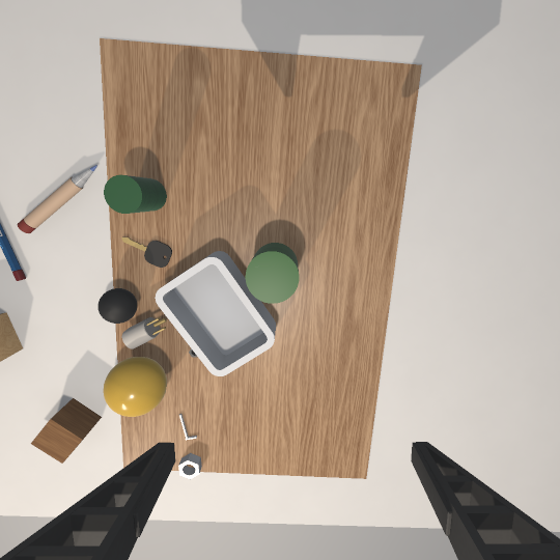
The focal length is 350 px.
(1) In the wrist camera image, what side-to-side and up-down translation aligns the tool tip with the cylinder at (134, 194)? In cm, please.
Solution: Adjust 14.8 cm to the left and 8.3 cm up.
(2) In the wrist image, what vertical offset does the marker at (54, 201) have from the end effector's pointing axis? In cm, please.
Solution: Shift 7.8 cm up to line up.
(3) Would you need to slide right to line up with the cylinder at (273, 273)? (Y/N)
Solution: N.
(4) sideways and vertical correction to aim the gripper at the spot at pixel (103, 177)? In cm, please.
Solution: The offset is 20.9 cm to the left and 10.4 cm up.
